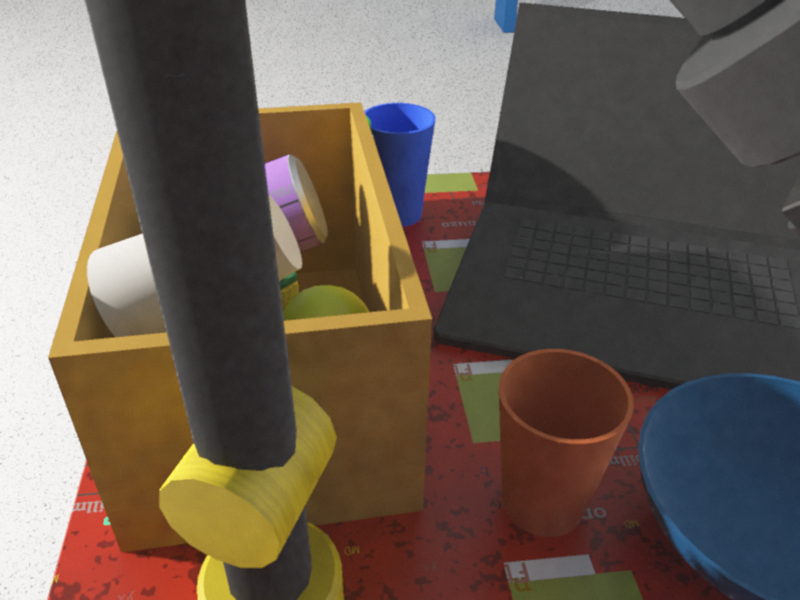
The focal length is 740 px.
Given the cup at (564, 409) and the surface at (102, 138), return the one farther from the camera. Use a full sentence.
Out of the cup at (564, 409) and the surface at (102, 138), the one further from the camera is the surface at (102, 138).
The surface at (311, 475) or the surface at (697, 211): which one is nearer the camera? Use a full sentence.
Of the surface at (311, 475) and the surface at (697, 211), the one in front from the camera's view is the surface at (311, 475).
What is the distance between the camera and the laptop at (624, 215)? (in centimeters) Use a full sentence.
The laptop at (624, 215) appears at a camera distance of 78.6 cm.
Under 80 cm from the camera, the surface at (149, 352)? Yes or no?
yes
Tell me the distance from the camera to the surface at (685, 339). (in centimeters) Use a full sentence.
In this image, the depth of the surface at (685, 339) is roughly 63.7 cm.
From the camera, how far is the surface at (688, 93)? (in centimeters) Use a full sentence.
The distance from the camera to the surface at (688, 93) is 18.1 cm.
